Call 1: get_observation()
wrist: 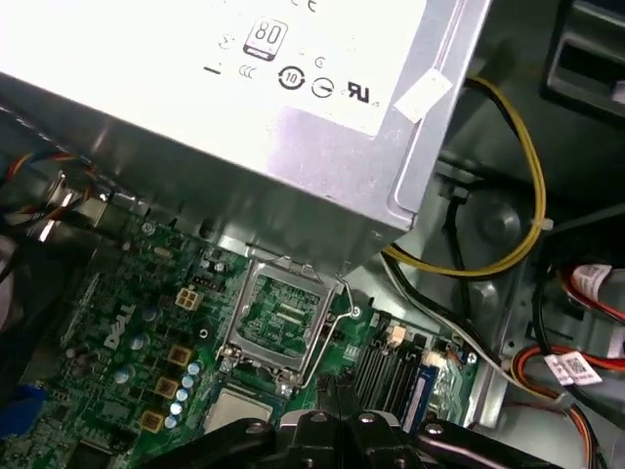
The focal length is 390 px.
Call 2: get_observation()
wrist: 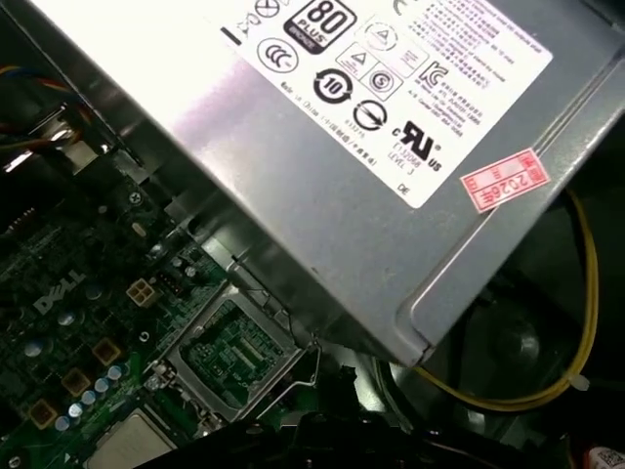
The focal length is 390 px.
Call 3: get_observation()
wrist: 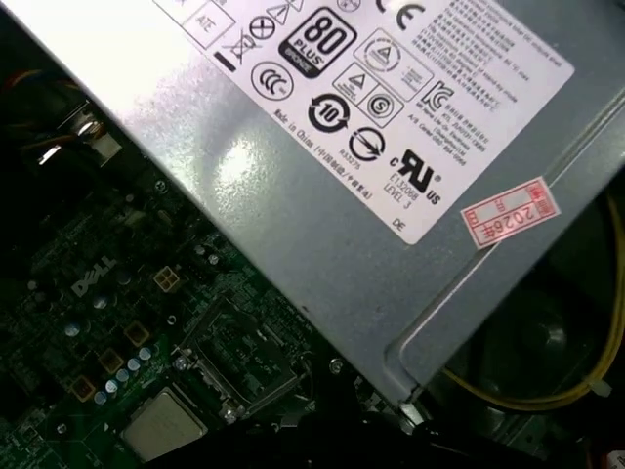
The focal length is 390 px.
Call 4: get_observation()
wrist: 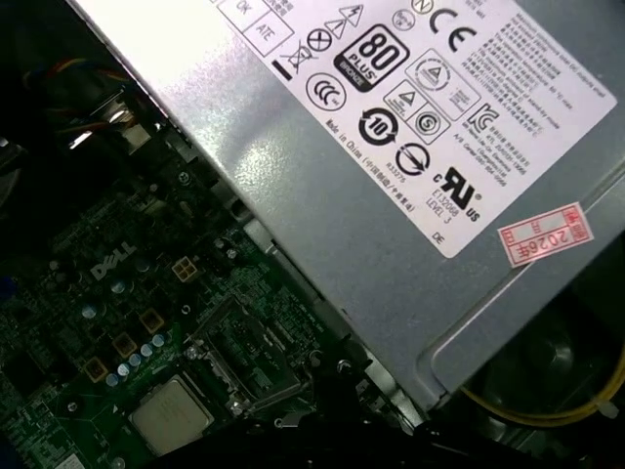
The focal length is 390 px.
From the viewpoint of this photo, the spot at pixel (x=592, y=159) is 6.7 centimetres away.
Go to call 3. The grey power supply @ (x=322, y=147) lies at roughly 6.4 centimetres from the camera.
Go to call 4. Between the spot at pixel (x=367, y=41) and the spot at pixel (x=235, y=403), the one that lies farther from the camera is the spot at pixel (x=235, y=403).
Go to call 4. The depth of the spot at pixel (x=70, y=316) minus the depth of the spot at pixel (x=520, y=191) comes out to 13.7 centimetres.
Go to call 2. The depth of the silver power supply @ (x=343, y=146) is 6.5 centimetres.
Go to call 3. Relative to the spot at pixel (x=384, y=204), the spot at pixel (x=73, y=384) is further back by 12.5 centimetres.
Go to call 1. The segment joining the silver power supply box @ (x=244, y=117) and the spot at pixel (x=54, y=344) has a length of 19.6 centimetres.
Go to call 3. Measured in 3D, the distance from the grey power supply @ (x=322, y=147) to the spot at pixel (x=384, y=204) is 1.4 centimetres.
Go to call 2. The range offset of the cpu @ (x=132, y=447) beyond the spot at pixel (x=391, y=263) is 11.1 centimetres.
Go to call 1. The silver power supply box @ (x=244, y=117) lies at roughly 9.5 centimetres from the camera.
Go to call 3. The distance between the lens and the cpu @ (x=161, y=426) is 18.7 centimetres.
